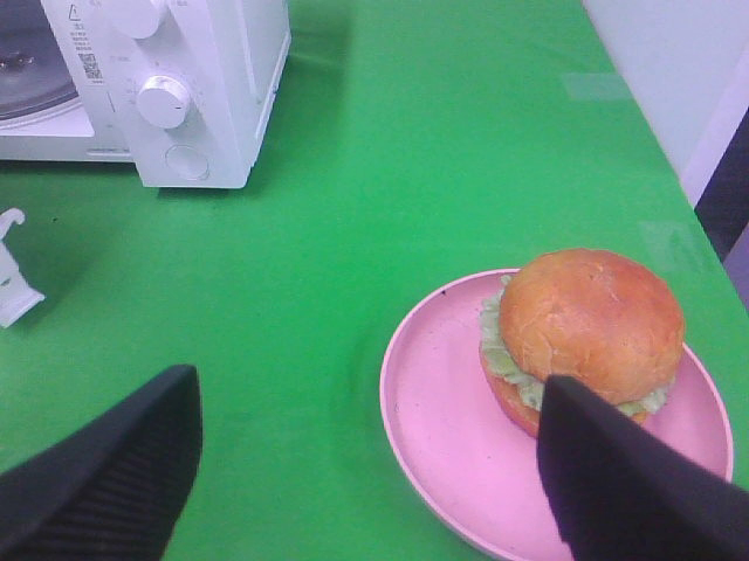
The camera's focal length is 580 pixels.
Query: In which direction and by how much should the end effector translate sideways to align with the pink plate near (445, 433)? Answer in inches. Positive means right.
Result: +1.9
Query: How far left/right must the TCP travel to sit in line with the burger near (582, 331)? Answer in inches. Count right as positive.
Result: +4.1
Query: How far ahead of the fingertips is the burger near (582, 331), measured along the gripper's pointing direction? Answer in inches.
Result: 6.0
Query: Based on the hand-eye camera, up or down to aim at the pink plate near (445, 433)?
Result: down
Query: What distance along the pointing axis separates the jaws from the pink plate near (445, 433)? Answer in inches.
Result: 7.9
